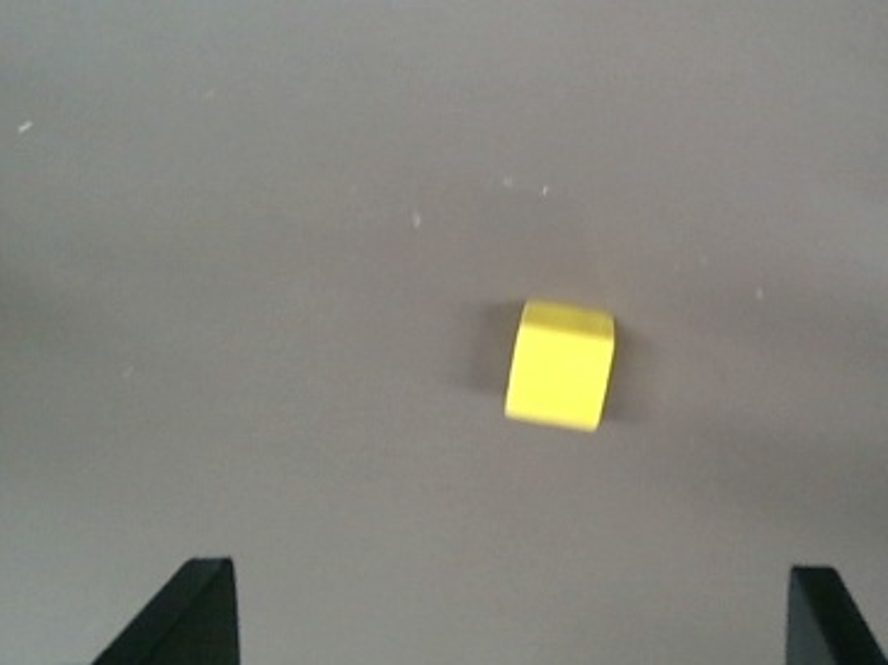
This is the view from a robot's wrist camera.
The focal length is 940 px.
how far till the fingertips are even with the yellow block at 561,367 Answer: 315mm ahead.
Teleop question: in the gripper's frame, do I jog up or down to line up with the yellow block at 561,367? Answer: Move the gripper down.
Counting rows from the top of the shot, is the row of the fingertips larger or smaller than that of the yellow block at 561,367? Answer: The row number is larger for the fingertips.
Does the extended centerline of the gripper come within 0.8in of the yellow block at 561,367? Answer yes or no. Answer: no
